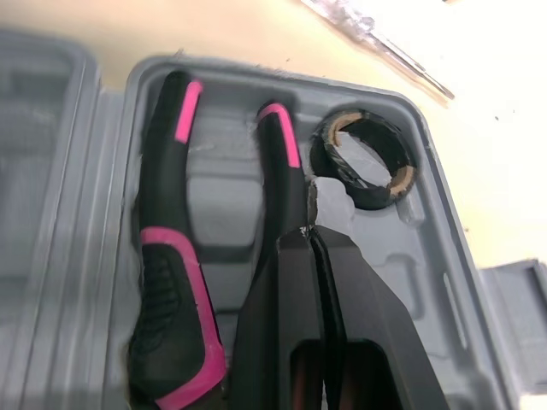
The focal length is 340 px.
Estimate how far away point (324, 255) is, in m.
0.075
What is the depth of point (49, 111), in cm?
11.5
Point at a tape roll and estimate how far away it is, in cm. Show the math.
Pixel: (362, 162)
Edges: (322, 123), (407, 191)
Span in the image = sqrt((407 - 322)^2 + (191 - 123)^2) = 109 px
Physical span ≈ 4.5 cm
Distance = focal length * physical span / span in the image = 340 * 4.5 / 109 = 14.0 cm
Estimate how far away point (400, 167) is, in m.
0.142
